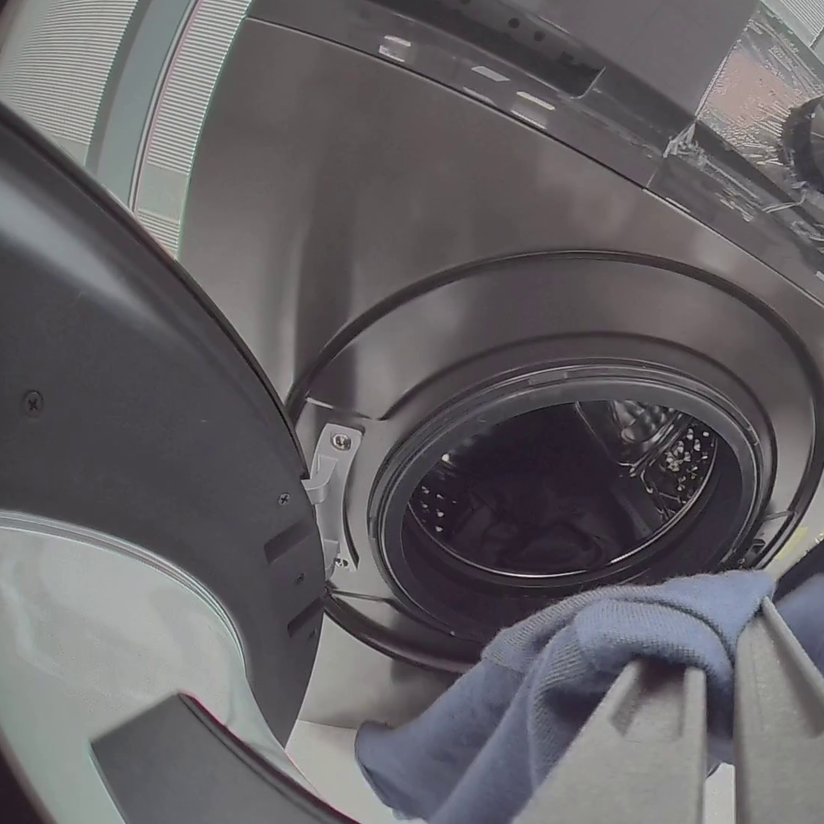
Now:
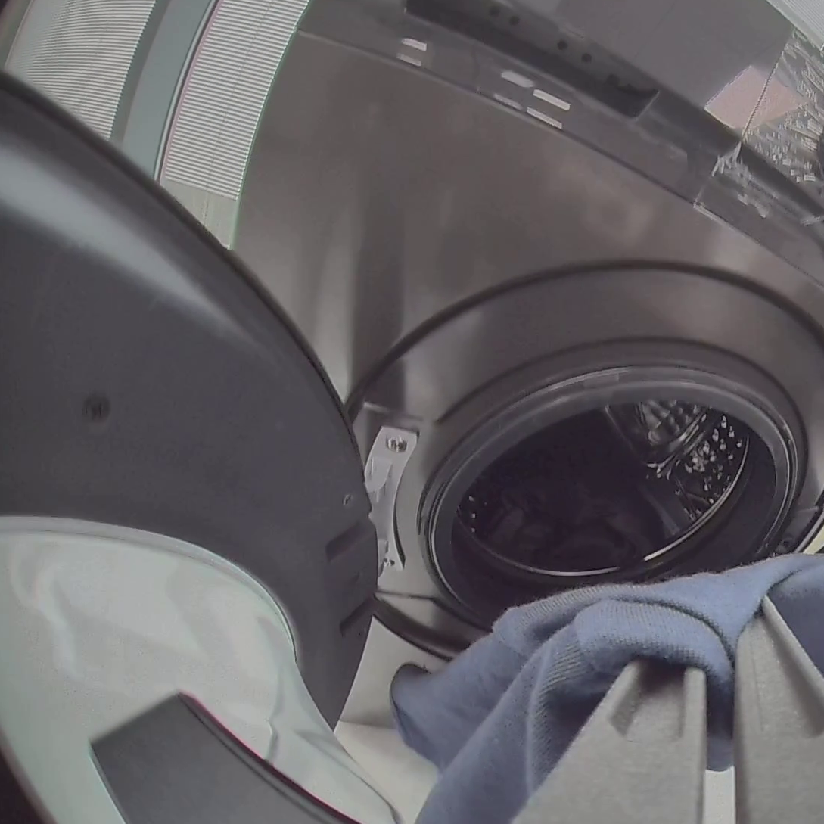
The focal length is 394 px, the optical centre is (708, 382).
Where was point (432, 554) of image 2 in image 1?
[383, 554]
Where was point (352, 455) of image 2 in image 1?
[291, 453]
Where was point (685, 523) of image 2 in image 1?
[656, 525]
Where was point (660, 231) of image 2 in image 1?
[609, 218]
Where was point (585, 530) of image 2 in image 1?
[551, 530]
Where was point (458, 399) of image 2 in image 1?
[404, 393]
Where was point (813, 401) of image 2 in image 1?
[781, 404]
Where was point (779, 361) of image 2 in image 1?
[743, 359]
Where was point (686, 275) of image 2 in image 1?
[638, 266]
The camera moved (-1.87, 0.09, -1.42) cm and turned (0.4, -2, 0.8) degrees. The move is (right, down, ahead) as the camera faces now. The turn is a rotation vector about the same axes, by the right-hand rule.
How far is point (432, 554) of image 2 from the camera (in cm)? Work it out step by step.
Match in image 1: (383, 554)
Lens distortion: too large to triangulate
Depth ≈ 23.5 cm
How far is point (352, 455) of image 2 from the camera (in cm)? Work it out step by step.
Match in image 1: (291, 453)
Lens distortion: too large to triangulate
Depth ≈ 14.7 cm
